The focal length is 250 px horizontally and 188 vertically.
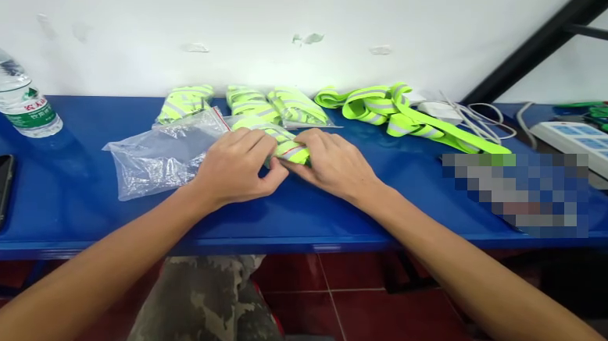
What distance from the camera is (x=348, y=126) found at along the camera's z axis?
560mm

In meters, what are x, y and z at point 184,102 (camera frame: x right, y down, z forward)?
(-0.212, -0.159, 0.386)

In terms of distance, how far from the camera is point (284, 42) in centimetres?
49.4

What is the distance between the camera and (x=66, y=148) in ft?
1.202

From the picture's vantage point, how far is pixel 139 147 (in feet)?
0.973

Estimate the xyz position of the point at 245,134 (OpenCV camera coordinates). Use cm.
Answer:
(-6.8, -5.6, 27.7)

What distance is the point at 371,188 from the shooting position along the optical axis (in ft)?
1.129

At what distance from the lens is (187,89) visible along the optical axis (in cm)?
42.1

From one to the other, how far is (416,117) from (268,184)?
36.9 cm

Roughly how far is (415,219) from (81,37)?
0.630 meters

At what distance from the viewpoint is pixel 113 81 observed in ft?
1.280

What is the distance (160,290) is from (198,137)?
301 mm

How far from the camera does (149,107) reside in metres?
0.482

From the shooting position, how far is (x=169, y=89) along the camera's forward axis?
17.77 inches

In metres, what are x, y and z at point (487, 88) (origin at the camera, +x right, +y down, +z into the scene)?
(0.407, -0.263, 0.669)
